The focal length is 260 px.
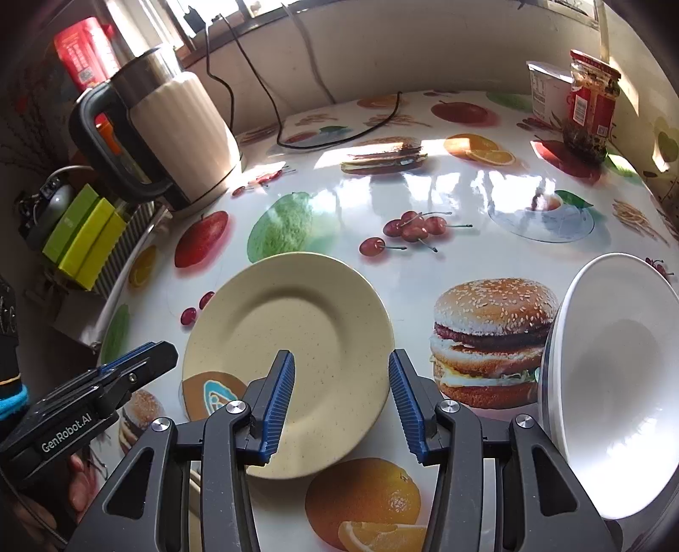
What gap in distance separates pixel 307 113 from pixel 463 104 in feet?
0.875

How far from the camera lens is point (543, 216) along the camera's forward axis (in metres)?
0.160

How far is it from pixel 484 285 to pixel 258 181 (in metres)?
0.274

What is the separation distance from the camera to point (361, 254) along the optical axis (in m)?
0.190

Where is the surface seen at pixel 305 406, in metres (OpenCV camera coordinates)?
(-0.019, 0.067, 0.138)

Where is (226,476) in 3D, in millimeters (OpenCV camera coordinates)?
(-28, 46, 47)

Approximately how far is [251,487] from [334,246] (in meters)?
0.185

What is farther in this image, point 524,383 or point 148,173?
point 148,173

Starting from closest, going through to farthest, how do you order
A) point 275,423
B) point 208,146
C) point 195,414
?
1. point 275,423
2. point 195,414
3. point 208,146

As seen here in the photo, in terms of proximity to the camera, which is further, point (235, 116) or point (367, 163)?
point (235, 116)

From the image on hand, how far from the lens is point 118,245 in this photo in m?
0.313

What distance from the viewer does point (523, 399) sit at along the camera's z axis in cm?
10.9

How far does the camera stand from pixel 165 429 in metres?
0.060

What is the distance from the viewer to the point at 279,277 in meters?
0.181

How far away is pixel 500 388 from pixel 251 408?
12.7 cm

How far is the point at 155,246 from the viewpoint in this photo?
11.97 inches

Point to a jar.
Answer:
[592,98]

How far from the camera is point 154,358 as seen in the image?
4.98 inches
